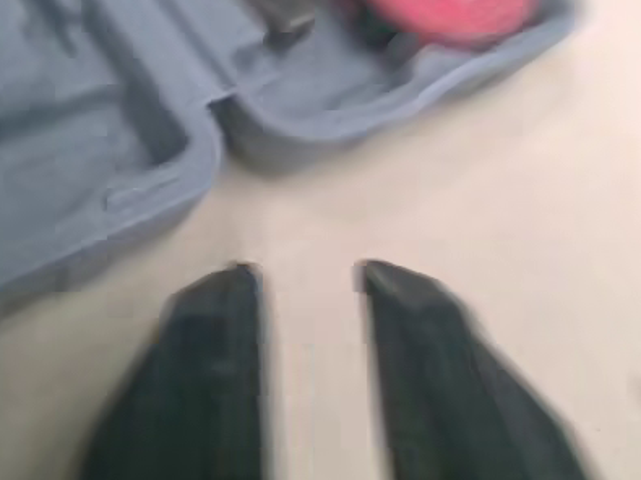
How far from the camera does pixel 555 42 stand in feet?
0.630

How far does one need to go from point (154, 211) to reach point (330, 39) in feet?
0.275

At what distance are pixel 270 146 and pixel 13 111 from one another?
0.183 ft

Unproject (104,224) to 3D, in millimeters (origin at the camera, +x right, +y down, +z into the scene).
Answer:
(-39, -3, 114)

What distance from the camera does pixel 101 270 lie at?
0.127 m

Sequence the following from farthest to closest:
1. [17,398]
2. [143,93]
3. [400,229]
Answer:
[400,229]
[143,93]
[17,398]

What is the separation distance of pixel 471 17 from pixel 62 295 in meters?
0.128

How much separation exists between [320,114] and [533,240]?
7.1 cm

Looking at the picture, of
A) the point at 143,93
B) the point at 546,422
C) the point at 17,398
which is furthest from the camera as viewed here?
the point at 143,93

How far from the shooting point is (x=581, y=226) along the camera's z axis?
0.613 feet

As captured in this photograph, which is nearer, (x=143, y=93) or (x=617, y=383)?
(x=143, y=93)

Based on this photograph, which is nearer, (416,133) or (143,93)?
(143,93)

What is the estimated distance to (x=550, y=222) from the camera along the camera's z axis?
0.183 metres

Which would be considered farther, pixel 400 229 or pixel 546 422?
pixel 400 229

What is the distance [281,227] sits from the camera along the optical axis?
0.150 meters

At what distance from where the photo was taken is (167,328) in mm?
77

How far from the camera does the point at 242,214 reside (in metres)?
0.148

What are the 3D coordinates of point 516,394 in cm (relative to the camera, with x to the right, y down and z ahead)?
(2.1, 1.6, 7.0)

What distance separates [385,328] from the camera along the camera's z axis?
0.081 meters

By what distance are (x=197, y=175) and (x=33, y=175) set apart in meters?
0.034

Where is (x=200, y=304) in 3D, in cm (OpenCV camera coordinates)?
(-1.5, 0.8, 8.2)

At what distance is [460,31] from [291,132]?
0.203ft

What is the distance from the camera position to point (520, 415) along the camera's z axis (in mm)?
68
